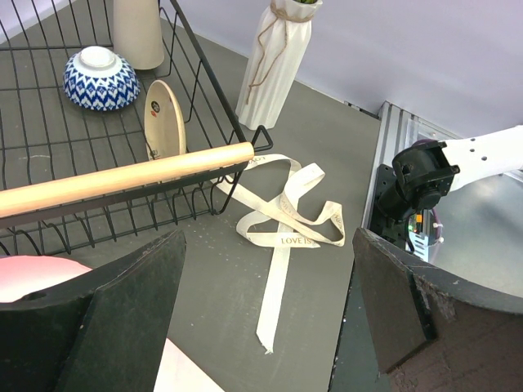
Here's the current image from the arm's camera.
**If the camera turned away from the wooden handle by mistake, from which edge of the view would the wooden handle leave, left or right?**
left

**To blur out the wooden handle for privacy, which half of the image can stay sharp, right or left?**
right

